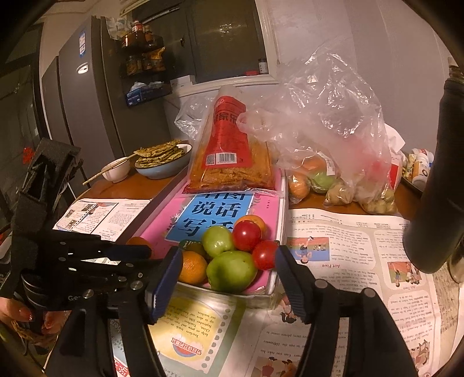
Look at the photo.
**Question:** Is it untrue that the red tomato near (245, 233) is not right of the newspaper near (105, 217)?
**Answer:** yes

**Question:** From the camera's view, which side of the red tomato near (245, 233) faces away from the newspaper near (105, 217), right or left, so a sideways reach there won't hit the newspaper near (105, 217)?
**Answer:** right

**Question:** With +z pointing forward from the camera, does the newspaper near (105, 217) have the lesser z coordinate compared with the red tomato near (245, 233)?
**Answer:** no

